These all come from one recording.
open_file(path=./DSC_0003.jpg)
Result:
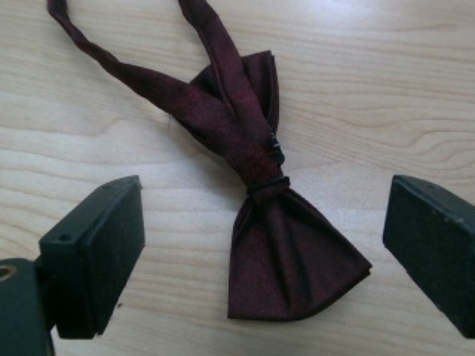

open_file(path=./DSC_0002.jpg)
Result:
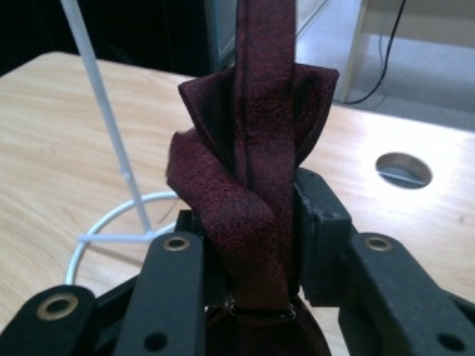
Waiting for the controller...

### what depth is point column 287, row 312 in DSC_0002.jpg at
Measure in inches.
3.3 inches.

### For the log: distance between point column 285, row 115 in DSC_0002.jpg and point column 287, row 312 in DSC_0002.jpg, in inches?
2.0 inches.

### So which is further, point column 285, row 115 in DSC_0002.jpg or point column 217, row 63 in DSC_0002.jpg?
Point column 217, row 63 in DSC_0002.jpg.

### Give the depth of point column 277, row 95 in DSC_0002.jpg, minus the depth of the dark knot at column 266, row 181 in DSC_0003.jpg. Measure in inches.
-1.8 inches.

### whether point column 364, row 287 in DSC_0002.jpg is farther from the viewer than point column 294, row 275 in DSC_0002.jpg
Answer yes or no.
No.

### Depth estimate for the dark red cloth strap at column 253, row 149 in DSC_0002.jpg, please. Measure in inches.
3.3 inches.

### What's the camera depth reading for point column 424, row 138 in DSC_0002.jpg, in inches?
13.0 inches.

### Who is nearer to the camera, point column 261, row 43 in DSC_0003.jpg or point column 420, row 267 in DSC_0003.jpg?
Point column 420, row 267 in DSC_0003.jpg.

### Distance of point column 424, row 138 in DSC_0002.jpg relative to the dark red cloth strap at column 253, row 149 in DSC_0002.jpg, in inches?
12.2 inches.

